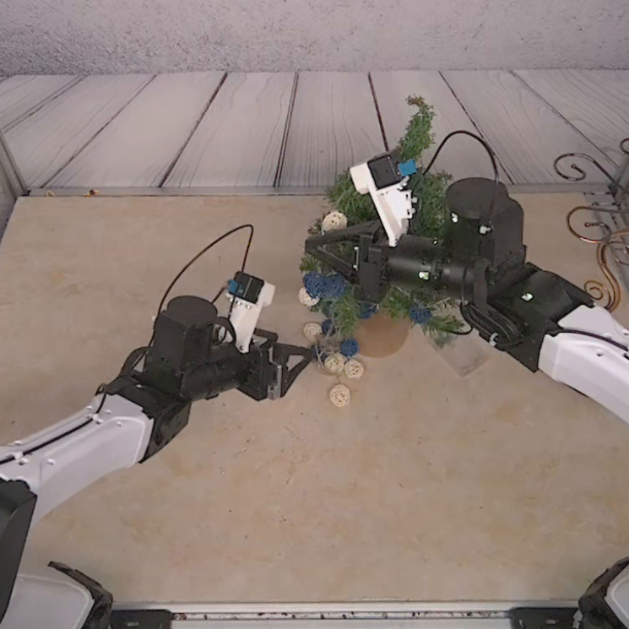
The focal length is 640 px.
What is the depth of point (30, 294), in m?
1.09
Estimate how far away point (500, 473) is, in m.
0.89
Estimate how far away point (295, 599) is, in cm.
78.1
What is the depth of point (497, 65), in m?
1.08
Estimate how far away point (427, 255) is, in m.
0.64
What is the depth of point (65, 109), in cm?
113.1
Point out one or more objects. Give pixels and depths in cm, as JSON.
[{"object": "small green christmas tree", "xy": [382, 328], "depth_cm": 97.4}]
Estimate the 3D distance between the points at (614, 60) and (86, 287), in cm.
97.0
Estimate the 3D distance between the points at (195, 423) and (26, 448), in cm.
44.3
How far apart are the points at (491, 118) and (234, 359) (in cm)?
69.9
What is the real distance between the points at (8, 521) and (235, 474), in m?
0.49
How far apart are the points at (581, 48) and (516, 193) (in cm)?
30.1
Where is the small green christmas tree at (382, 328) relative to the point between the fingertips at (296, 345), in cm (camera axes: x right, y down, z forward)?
13.4, -0.6, 12.2
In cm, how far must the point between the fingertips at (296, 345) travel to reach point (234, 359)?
12.0
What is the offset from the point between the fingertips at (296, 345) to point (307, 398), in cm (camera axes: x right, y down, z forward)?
1.8, 9.7, 10.2
